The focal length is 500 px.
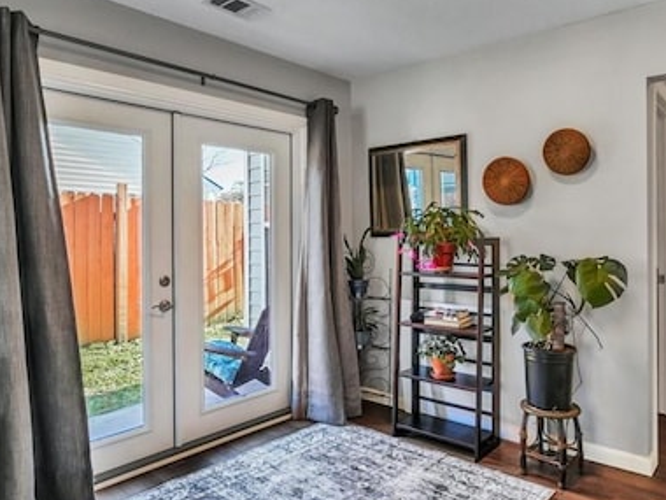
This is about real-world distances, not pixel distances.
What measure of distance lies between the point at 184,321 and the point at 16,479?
1111 millimetres

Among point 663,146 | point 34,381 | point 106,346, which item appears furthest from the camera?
point 663,146

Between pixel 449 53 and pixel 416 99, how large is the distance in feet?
1.22

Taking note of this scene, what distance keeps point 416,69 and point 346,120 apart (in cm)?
67

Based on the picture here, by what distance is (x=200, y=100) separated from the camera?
2.94m

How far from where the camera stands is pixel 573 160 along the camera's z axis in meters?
2.65

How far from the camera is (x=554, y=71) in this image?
279 centimetres

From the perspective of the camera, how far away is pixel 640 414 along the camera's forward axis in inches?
99.2

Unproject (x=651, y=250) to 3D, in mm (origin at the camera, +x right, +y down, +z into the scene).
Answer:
(1666, 0, 2498)

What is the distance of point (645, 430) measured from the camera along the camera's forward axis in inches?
98.7

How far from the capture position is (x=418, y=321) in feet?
10.3

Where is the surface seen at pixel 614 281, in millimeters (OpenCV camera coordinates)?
(1413, 158, 2408)

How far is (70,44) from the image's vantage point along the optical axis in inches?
97.2

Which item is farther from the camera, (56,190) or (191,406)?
(191,406)

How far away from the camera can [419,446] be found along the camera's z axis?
2935mm

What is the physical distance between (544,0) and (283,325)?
250 cm

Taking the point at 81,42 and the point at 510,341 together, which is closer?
the point at 81,42

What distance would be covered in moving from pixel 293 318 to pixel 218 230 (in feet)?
2.71

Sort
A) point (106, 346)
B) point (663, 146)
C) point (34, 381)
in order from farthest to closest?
1. point (663, 146)
2. point (106, 346)
3. point (34, 381)

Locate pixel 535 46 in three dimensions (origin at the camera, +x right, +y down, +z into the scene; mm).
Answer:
(1196, -1192, 2860)

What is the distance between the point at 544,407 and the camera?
252 centimetres

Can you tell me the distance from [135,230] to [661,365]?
136 inches

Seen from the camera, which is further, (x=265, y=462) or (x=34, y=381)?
(x=265, y=462)
